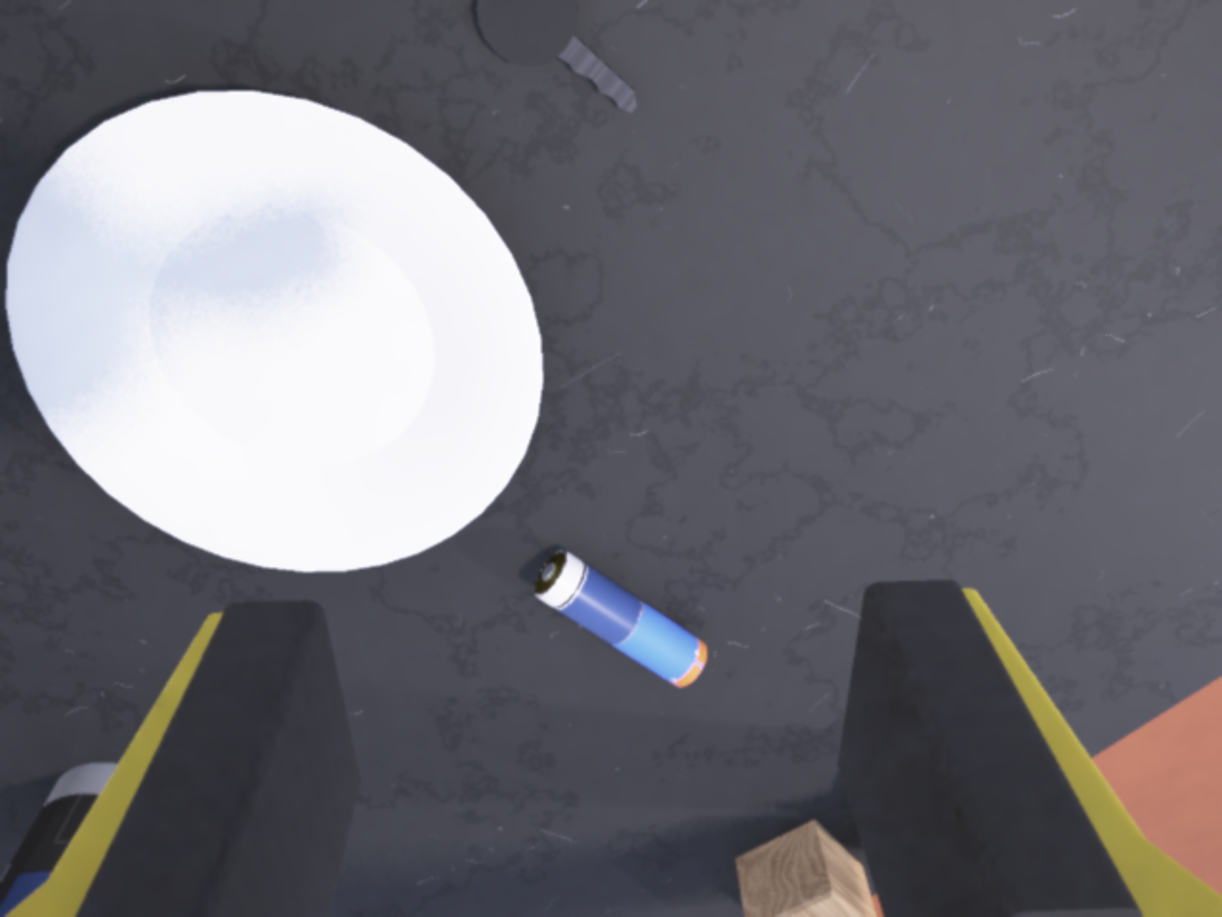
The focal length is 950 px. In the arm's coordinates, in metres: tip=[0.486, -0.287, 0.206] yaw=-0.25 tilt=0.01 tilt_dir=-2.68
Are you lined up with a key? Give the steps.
Key: pixel (547, 41)
Going straight down, the gripper lands at: (588, 172)
Offset right in the picture ≈ -0.010 m
Offset up in the picture ≈ 0.034 m
Picture right, in the arm's axes = (cos(yaw), sin(yaw)) = (cos(-0.25), sin(-0.25)) = (0.969, -0.247)
Picture up, in the arm's axes = (-sin(yaw), cos(yaw)) = (0.247, 0.969)
Move = offset right × picture right + offset up × picture up = -0.010 × (0.969, -0.247) + 0.034 × (0.247, 0.969) = (-0.001, 0.035) m
Target = tip + move = (0.486, -0.287) + (-0.001, 0.035) = (0.485, -0.252) m
Distance to move = √((-0.001)² + 0.035²) = 0.035 m
Lined up (within 0.02 m)? 0.035 ≥ 0.02, so no
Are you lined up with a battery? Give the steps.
Battery: pixel (619, 618)
Going straight down, the gripper lands at: (588, 172)
Offset right in the picture ≈ 0.006 m
Offset up in the picture ≈ -0.146 m
Picture right, in the arm's axes = (cos(yaw), sin(yaw)) = (cos(-0.25), sin(-0.25)) = (0.969, -0.247)
Picture up, in the arm's axes = (-sin(yaw), cos(yaw)) = (0.247, 0.969)
Move = offset right × picture right + offset up × picture up = 0.006 × (0.969, -0.247) + (-0.146) × (0.247, 0.969) = (-0.030, -0.143) m
Target = tip + move = (0.486, -0.287) + (-0.030, -0.143) = (0.456, -0.430) m
Distance to move = √((-0.030)² + (-0.143)²) = 0.146 m
Lined up (within 0.02 m)? 0.146 ≥ 0.02, so no
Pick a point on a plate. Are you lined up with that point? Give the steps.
Plate: pixel (273, 331)
Going straight down, the gripper lands at: (588, 172)
Offset right in the picture ≈ -0.094 m
Offset up in the picture ≈ -0.044 m
Picture right, in the arm's axes = (cos(yaw), sin(yaw)) = (cos(-0.25), sin(-0.25)) = (0.969, -0.247)
Picture up, in the arm's axes = (-sin(yaw), cos(yaw)) = (0.247, 0.969)
Move = offset right × picture right + offset up × picture up = -0.094 × (0.969, -0.247) + (-0.044) × (0.247, 0.969) = (-0.102, -0.019) m
Target = tip + move = (0.486, -0.287) + (-0.102, -0.019) = (0.384, -0.306) m
Distance to move = √((-0.102)² + (-0.019)²) = 0.104 m
Lined up (within 0.02 m)? 0.104 ≥ 0.02, so no
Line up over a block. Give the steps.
Block: pixel (802, 877)
Going straight down, the gripper lands at: (588, 172)
Offset right in the picture ≈ 0.079 m
Offset up in the picture ≈ -0.279 m
Picture right, in the arm's axes = (cos(yaw), sin(yaw)) = (cos(-0.25), sin(-0.25)) = (0.969, -0.247)
Picture up, in the arm's axes = (-sin(yaw), cos(yaw)) = (0.247, 0.969)
Move = offset right × picture right + offset up × picture up = 0.079 × (0.969, -0.247) + (-0.279) × (0.247, 0.969) = (0.008, -0.290) m
Target = tip + move = (0.486, -0.287) + (0.008, -0.290) = (0.494, -0.577) m
Distance to move = √(0.008² + (-0.290)²) = 0.290 m
Lined up before moving (within 0.02 m)? 0.290 ≥ 0.02, so no
